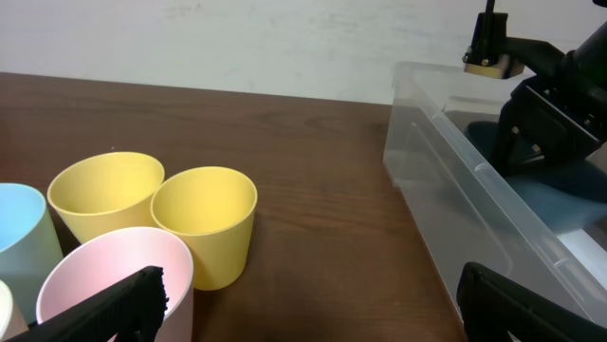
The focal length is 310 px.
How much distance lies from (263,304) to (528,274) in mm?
192

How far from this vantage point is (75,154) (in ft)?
1.288

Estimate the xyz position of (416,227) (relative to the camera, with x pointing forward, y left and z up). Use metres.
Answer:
(0.351, -0.127, -0.064)

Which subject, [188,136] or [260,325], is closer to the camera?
[260,325]

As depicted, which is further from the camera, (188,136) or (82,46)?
(82,46)

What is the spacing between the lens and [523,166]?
0.258 meters

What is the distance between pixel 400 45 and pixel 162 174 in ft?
1.569

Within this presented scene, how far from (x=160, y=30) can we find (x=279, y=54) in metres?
0.209

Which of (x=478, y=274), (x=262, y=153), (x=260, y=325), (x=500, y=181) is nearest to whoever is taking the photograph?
(x=478, y=274)

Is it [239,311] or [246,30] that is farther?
[246,30]

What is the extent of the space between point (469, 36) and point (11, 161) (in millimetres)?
713

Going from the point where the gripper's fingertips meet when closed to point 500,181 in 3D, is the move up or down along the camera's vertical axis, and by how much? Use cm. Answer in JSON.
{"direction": "up", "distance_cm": 2.7}

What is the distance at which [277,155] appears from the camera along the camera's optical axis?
43.8 centimetres

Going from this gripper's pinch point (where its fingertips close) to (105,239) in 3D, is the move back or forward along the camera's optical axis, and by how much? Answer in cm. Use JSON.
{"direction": "forward", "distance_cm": 10.1}

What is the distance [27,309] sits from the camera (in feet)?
0.683

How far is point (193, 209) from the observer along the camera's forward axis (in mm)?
272

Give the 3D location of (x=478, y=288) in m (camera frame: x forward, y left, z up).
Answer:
(0.075, -0.043, -0.029)

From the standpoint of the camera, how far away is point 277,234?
0.323m

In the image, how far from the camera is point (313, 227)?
0.335m

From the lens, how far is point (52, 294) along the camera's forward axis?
0.167 m

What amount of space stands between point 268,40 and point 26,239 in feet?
1.517

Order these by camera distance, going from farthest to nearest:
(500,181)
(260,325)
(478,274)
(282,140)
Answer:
(282,140), (260,325), (500,181), (478,274)

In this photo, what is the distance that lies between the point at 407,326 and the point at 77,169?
0.300m

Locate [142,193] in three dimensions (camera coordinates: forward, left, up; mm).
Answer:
(275, 146, -19)

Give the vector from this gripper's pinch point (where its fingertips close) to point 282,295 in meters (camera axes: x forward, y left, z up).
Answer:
(0.171, 0.020, -0.074)

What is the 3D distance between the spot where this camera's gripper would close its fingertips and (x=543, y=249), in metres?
0.141

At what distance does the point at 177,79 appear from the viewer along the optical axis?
58.1cm
